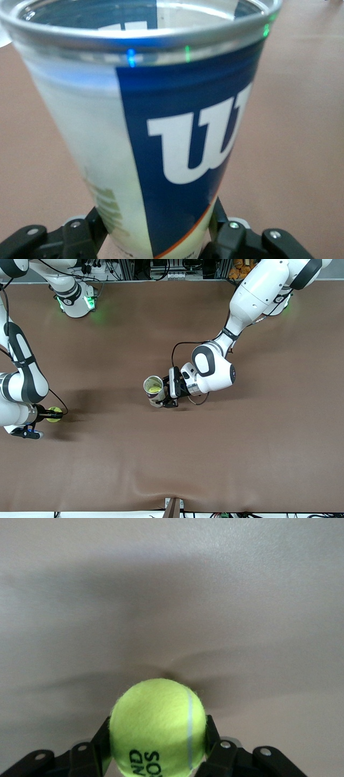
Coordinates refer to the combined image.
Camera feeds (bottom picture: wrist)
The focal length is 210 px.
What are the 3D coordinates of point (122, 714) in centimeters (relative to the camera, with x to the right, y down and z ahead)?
(-3.0, 4.0, 12.5)

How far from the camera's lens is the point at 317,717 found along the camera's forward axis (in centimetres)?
18.8

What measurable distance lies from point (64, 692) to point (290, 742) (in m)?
0.215

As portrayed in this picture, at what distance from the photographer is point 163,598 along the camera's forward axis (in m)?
0.152

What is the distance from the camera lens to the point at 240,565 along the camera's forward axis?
143 mm

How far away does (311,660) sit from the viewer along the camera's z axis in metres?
0.167

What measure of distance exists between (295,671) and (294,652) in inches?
0.67

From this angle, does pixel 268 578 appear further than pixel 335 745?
No

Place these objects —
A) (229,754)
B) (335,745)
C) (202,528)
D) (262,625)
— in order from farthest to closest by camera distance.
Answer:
1. (335,745)
2. (262,625)
3. (202,528)
4. (229,754)

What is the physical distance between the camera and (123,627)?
160 mm

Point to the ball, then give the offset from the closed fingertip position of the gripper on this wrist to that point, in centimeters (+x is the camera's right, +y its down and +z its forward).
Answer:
(159, 726), offset (0.3, -1.6, -4.7)

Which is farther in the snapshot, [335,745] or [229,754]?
[335,745]

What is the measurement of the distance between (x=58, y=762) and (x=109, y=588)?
0.367 ft

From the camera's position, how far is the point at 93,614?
0.157 m

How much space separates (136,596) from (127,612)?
0.045 ft

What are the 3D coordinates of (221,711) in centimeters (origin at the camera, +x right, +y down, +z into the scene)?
(4.3, 5.6, 18.7)

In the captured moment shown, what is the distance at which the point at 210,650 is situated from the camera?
0.166m

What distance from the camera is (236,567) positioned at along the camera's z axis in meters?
0.143
